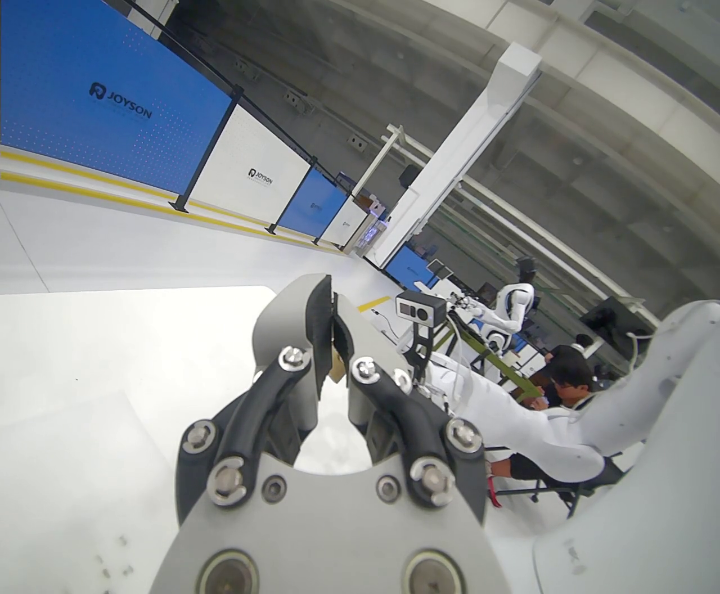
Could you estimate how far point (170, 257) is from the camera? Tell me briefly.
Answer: 176 centimetres.
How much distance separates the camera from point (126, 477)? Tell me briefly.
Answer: 27 centimetres.
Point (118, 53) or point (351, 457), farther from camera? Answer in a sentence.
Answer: I think point (118, 53).
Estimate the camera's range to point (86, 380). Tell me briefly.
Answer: 32 centimetres or so.
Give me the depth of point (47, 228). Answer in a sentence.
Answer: It's about 122 centimetres away.
